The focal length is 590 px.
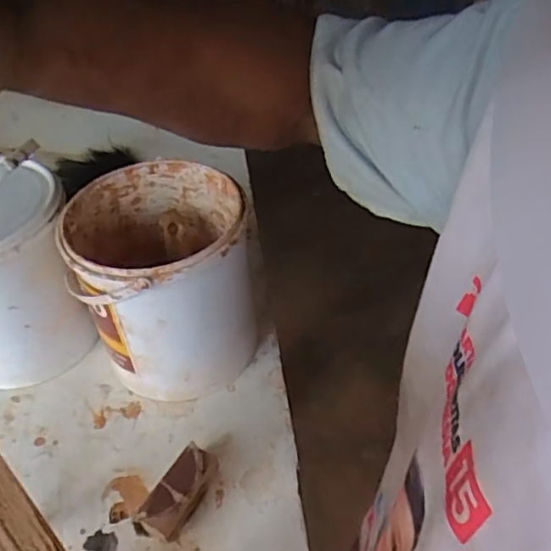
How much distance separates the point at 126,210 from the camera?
26.04 inches

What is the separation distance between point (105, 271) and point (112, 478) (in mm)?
213

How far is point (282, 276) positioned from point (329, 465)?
547mm

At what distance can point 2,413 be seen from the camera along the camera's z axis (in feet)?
2.106

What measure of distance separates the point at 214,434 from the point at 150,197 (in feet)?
0.881

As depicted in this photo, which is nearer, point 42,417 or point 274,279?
point 42,417

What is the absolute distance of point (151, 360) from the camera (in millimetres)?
594

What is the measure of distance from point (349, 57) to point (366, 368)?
1520mm

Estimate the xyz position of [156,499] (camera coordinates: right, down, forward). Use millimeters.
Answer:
(-107, 201, 532)

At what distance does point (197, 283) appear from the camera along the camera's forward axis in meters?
0.531

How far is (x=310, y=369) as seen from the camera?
1738 mm

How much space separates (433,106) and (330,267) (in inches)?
58.00

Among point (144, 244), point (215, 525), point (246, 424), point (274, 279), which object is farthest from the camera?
point (274, 279)

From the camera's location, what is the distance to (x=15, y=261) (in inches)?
22.21

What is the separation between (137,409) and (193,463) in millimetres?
114

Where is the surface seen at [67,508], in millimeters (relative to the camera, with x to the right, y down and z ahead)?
(-195, 218, 554)

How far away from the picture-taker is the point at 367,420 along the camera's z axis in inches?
67.86

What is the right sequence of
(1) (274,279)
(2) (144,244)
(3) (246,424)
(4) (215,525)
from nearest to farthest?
(4) (215,525) < (3) (246,424) < (2) (144,244) < (1) (274,279)

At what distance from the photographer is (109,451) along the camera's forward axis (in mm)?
600

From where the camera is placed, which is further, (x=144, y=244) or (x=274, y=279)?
(x=274, y=279)

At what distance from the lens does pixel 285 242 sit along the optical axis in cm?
171.1

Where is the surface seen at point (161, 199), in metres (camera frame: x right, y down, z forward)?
(-0.129, -0.086, 0.669)

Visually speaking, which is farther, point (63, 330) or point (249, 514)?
point (63, 330)
